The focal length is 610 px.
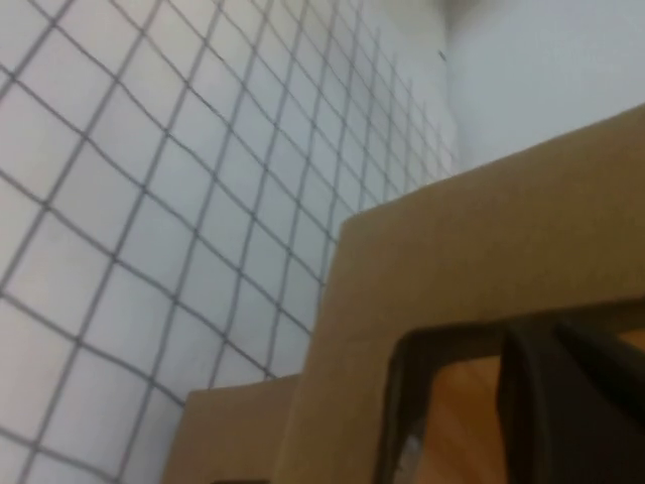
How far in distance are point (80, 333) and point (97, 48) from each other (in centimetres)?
17.3

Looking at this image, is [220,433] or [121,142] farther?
[121,142]

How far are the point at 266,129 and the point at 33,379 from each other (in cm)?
29.1

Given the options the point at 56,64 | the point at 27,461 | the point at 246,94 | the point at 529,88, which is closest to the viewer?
the point at 27,461

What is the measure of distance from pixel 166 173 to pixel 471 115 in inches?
25.66

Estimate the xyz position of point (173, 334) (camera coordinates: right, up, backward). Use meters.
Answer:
(-0.078, -0.047, -0.337)

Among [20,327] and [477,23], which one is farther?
[477,23]

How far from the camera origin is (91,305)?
29.8cm

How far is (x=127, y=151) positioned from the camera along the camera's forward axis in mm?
352

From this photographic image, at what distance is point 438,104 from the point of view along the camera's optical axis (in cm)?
97.4

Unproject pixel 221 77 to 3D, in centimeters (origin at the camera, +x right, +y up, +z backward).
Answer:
(-7.0, 13.0, -46.2)

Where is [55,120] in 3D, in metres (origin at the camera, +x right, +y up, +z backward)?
(-0.133, 0.066, -0.316)

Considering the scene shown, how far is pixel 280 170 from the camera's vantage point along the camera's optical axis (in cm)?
49.3

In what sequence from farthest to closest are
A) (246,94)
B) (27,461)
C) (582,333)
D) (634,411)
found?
(246,94) → (27,461) → (582,333) → (634,411)

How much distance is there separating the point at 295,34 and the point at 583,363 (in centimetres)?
55.6

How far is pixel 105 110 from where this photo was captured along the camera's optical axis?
1.143 feet

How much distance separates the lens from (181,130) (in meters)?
0.40

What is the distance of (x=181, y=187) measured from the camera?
0.38 m

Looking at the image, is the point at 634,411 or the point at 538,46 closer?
the point at 634,411

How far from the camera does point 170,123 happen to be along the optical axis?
15.52 inches

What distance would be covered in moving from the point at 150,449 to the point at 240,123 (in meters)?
0.26

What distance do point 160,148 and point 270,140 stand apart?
13.4cm

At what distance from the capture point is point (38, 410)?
0.26m
